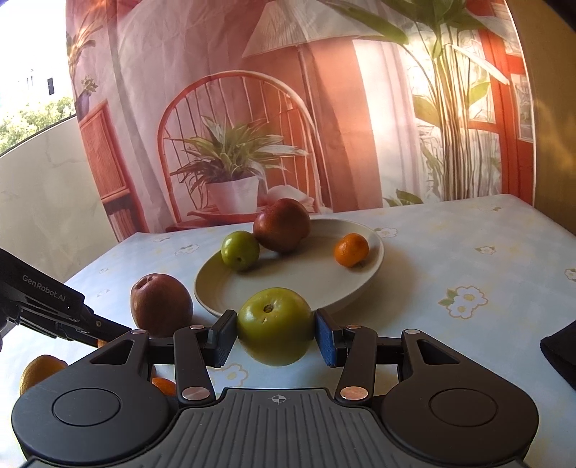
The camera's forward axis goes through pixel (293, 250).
Query: Provide the 3D position vector of the green apple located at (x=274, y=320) in the camera's frame, axes x right, y up, z backward, in inches.
Result: (0.0, -1.3, -4.9)
